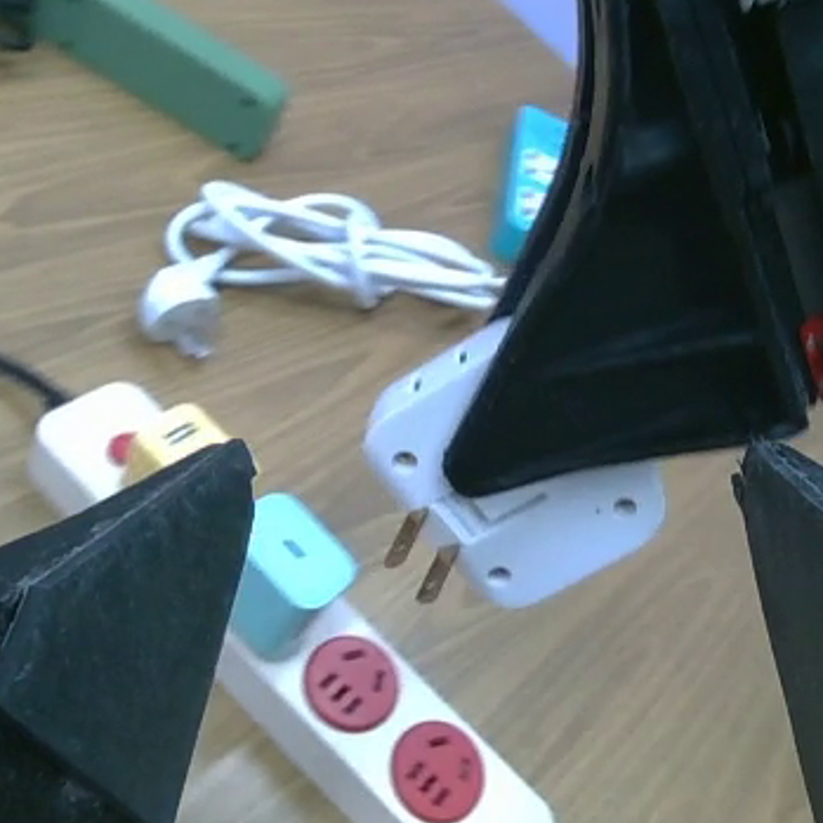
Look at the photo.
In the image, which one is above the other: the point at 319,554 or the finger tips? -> the finger tips
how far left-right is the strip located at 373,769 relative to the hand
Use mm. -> left by 50 millimeters
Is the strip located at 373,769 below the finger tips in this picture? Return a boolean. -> true
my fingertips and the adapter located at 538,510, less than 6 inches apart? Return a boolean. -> true
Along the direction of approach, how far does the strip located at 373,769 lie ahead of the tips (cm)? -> about 1.0 centimeters
